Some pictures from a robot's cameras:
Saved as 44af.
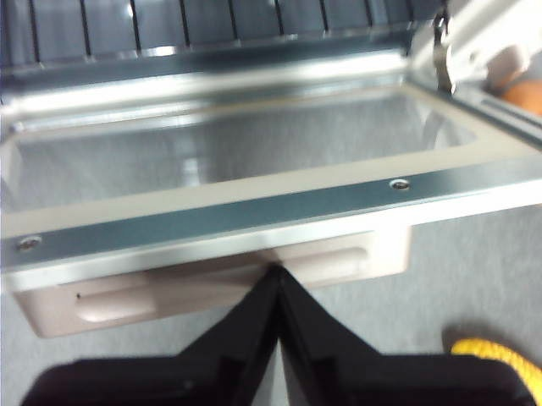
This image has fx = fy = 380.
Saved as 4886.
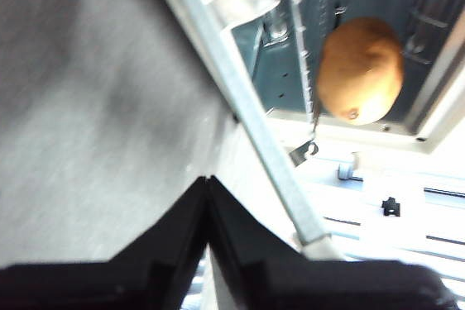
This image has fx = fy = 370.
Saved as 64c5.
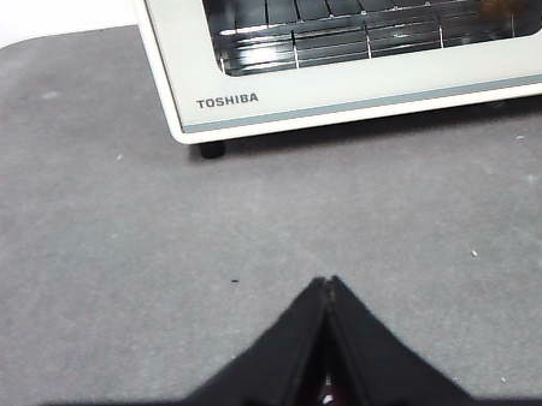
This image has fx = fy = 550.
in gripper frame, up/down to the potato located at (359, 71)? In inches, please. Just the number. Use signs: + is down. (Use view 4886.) -0.3
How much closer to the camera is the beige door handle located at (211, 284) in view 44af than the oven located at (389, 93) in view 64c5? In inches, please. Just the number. 10.0
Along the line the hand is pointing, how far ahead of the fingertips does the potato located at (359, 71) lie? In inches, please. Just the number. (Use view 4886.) 5.8
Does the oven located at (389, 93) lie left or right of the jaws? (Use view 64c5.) right
